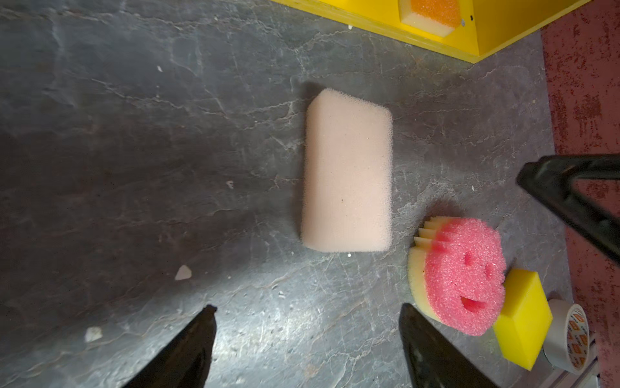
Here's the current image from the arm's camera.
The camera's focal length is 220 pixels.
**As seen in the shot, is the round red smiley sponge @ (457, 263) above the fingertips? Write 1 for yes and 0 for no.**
1

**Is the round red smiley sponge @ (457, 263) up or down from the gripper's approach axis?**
down

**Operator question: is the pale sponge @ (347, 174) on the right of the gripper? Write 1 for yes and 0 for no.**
1

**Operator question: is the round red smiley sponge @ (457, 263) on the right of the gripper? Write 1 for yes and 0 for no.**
1

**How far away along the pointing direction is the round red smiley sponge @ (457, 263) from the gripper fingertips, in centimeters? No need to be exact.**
approximately 8 cm

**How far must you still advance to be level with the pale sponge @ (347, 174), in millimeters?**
approximately 90 mm

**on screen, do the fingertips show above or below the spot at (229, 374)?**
above

